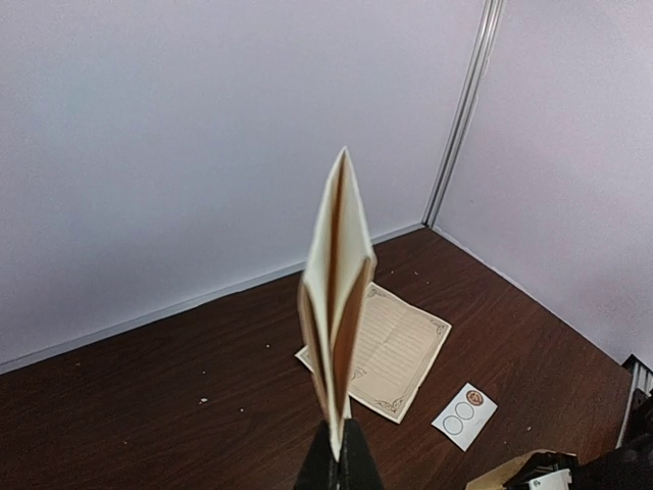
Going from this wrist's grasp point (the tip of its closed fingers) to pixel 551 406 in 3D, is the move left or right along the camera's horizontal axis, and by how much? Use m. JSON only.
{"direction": "right", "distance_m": 0.385}

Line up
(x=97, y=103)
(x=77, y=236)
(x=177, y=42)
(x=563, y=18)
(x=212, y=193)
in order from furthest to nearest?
(x=563, y=18) > (x=212, y=193) > (x=77, y=236) > (x=177, y=42) > (x=97, y=103)

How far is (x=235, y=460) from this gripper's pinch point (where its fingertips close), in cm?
35.7

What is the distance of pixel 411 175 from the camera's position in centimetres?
84.3

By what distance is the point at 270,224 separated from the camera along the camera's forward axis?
2.042 feet

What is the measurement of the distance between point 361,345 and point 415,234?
1.454 feet

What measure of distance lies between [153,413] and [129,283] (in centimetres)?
20.9

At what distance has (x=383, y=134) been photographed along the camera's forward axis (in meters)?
0.694

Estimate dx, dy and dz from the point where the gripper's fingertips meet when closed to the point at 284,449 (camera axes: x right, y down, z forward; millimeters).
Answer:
(-67, 194, 295)

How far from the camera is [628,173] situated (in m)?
0.557

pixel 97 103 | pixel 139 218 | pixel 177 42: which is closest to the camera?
pixel 97 103

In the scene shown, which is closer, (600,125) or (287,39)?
(287,39)

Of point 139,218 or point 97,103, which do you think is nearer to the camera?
point 97,103

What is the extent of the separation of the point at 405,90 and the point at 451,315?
0.479m

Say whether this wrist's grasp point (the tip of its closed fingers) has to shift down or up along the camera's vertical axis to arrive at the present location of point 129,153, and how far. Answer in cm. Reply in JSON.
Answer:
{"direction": "up", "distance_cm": 18.7}

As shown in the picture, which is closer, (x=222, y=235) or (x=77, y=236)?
(x=77, y=236)

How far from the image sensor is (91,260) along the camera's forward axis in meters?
0.414

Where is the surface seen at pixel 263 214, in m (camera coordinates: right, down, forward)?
(-0.127, -0.072, 0.597)

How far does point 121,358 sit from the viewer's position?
1.437ft

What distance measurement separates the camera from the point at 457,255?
85.7cm

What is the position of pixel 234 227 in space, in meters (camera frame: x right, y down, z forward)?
(-0.173, -0.048, 0.569)

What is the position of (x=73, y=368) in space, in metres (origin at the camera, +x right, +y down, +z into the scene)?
(-0.396, 0.170, 0.398)

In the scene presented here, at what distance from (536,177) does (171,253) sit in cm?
81.7

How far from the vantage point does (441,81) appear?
2.365ft

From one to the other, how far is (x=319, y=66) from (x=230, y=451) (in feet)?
1.904

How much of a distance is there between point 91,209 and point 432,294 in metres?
0.642

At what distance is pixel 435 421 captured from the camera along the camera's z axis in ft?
1.492
